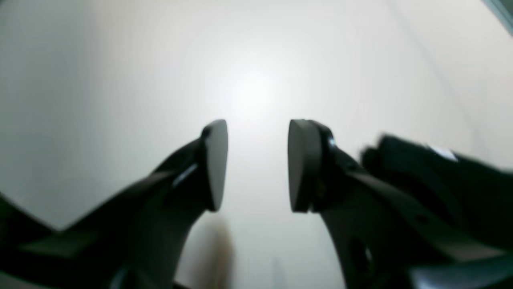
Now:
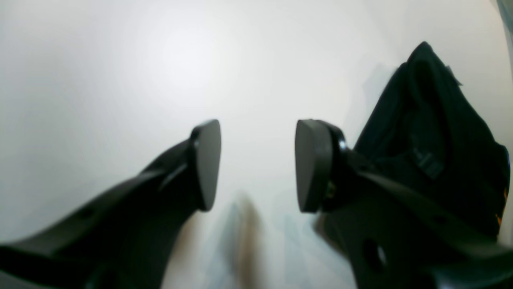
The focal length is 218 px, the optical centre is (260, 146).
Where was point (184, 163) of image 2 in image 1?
on the gripper
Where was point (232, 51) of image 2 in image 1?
[323, 104]
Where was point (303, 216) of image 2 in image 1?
hidden
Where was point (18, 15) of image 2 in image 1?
[194, 66]
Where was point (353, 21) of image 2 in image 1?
[423, 91]
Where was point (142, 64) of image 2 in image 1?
[261, 105]
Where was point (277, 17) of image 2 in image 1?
[359, 83]
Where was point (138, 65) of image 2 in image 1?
[258, 106]
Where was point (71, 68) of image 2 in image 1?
[218, 102]
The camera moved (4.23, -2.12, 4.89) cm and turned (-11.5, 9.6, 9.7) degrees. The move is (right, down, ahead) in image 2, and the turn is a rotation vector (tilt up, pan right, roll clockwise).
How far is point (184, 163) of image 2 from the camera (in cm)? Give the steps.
In image 1: it moves with the camera, so can't triangulate
Estimated depth ≈ 8.2 cm
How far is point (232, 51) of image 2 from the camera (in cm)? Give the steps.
In image 1: (323, 104)
Lens distortion: small
Corrected for the turn = (323, 104) rotated by (11.5, -9.6, -9.7) degrees = (276, 51)
Parallax in x = 276 - 232 = 44 px
Pixels from centre = 276 - 260 = 16 px
Depth = (focal length × move right - pixels from centre × move ahead) / parallax = (218 × 4.23 - 16 × 4.89) / 44 = (922.14 - 78.24) / 44 = 843.9 / 44 = 19.2 cm
